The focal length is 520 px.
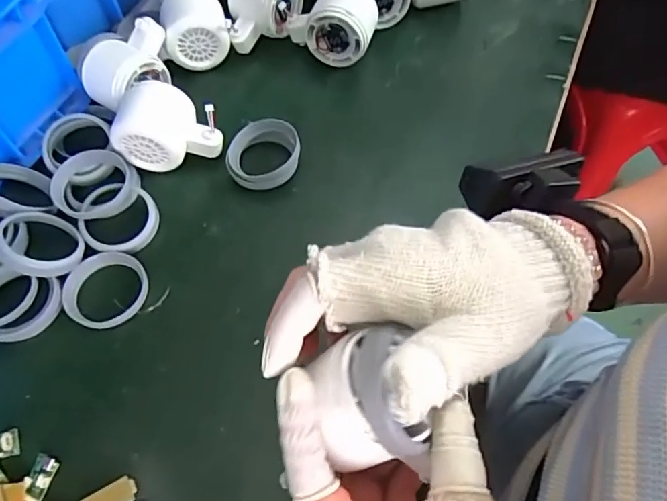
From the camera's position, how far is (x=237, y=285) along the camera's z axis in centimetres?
39.0

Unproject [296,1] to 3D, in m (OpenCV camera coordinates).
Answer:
(-0.036, -0.242, 0.508)

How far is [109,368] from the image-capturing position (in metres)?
0.358

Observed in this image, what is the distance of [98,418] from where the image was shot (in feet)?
1.114

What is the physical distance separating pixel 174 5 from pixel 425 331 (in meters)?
0.399

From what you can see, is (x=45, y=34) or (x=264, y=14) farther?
(x=264, y=14)

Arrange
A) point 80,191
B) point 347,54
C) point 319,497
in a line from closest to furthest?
1. point 319,497
2. point 80,191
3. point 347,54

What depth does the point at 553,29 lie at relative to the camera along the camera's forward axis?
0.517 meters

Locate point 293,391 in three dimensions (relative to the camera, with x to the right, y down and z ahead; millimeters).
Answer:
(-18, 62, 230)

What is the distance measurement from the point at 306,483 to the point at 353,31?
382mm

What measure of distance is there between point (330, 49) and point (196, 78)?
0.131 m

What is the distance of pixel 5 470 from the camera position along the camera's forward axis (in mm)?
324

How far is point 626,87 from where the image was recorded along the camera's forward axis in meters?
0.821

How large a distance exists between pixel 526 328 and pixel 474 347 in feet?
0.098

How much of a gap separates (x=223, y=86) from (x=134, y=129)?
12.3 centimetres

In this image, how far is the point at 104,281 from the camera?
15.62 inches

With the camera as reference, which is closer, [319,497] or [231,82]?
[319,497]

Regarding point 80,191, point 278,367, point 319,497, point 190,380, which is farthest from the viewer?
point 80,191

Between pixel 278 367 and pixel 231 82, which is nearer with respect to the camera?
pixel 278 367

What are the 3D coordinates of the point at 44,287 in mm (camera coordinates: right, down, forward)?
(-210, 27, 380)

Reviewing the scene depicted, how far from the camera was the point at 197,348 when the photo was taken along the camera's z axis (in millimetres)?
365

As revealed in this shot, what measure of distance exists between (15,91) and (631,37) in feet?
2.528

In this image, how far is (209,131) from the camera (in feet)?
1.400
